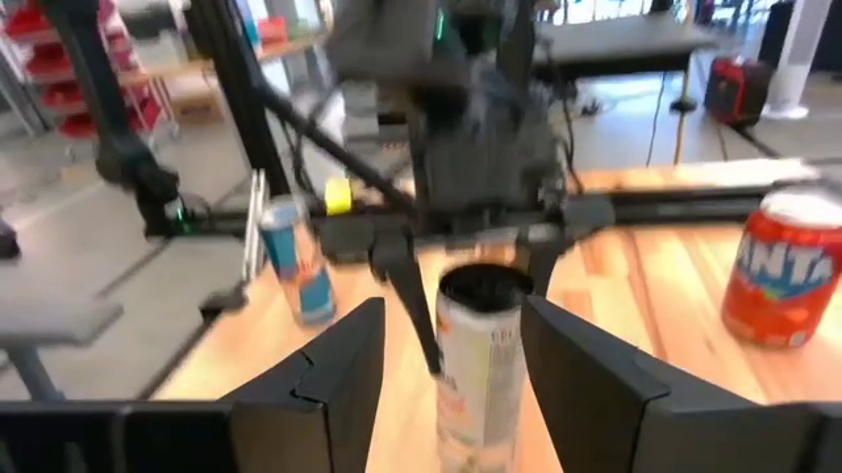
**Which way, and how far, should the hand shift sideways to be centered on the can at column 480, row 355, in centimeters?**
right by 2.4 cm

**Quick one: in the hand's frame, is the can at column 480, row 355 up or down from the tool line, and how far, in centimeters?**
down by 8.4 cm

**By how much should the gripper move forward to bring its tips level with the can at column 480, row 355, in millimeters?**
98 mm

